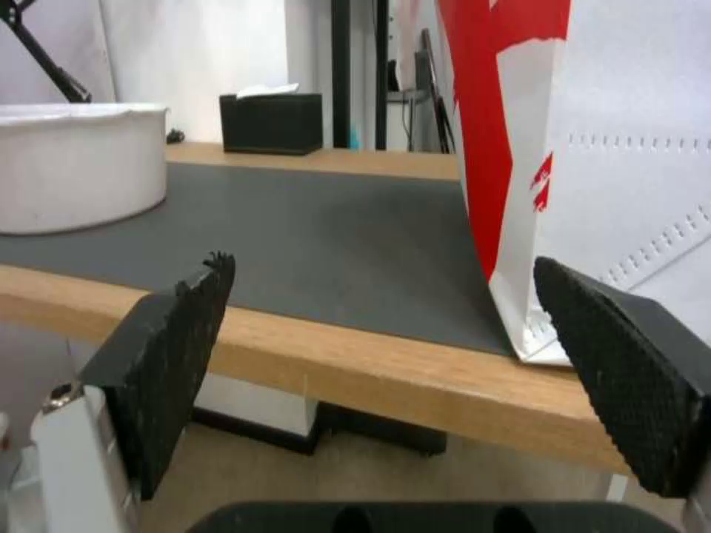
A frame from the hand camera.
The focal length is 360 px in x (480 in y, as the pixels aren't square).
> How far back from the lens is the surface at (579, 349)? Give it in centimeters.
around 10.1 cm
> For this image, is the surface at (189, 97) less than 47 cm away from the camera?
no
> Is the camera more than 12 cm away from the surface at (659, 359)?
no
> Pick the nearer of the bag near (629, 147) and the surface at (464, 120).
the bag near (629, 147)
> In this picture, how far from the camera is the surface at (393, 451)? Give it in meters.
around 1.249 m
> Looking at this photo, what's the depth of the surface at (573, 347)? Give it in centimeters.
around 10.4 cm
